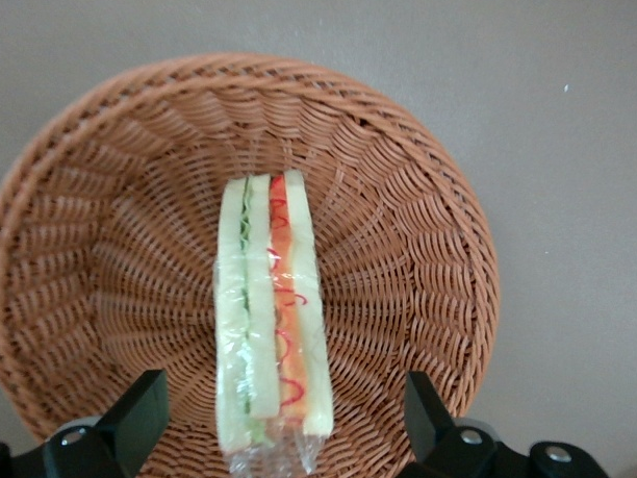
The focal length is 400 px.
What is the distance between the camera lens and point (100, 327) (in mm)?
273

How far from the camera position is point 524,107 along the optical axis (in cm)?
26.4

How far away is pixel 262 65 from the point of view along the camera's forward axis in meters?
0.203

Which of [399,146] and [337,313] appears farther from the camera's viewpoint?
[337,313]

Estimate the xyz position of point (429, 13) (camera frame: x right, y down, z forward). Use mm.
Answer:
(68, -139, 250)

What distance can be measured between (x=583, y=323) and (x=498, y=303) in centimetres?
11.5

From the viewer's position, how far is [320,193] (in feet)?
0.850

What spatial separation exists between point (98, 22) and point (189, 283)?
0.548 ft

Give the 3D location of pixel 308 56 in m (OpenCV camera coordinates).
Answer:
(-0.006, -0.113, 0.252)

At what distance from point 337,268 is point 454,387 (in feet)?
0.350

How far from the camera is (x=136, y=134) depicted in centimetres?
22.4

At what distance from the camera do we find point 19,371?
231mm

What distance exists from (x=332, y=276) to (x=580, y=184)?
0.182 meters

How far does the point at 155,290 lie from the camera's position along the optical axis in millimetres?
264

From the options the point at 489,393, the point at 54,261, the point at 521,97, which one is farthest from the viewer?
the point at 489,393

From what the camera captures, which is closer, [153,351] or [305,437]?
[305,437]

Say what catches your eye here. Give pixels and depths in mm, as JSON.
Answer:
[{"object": "basket", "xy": [109, 201], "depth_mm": 255}, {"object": "sandwich", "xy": [270, 326], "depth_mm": 182}]

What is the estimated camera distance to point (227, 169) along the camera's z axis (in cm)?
25.3
